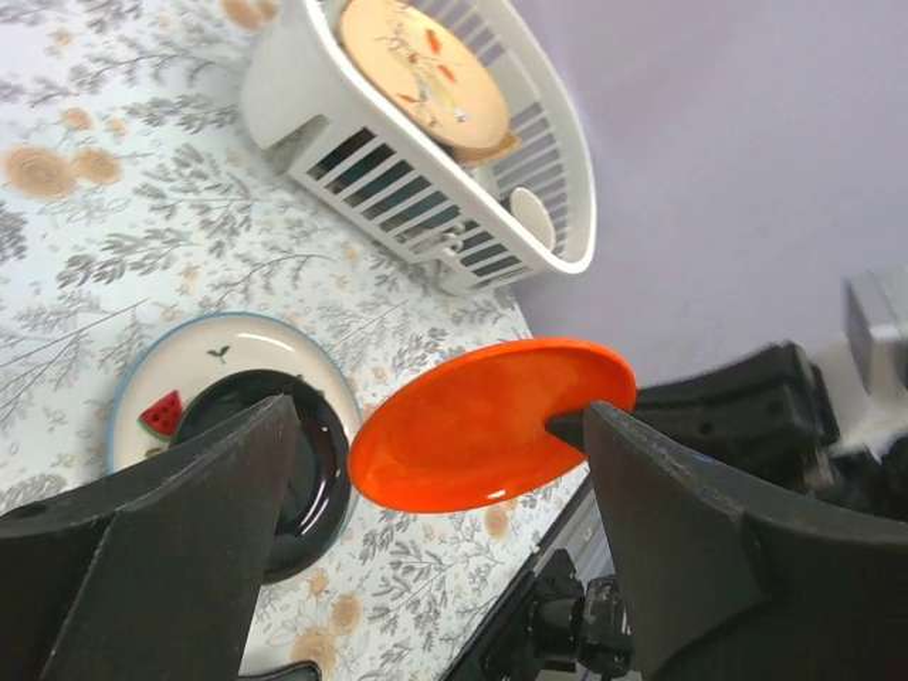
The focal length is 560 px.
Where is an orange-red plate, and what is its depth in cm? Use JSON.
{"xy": [458, 440], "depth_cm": 30.7}
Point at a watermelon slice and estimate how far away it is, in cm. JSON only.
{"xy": [162, 417], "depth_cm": 38.3}
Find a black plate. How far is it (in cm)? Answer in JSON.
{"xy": [314, 510], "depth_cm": 42.6}
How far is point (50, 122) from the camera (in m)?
0.401
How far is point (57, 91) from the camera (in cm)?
41.1
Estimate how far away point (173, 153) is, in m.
0.466
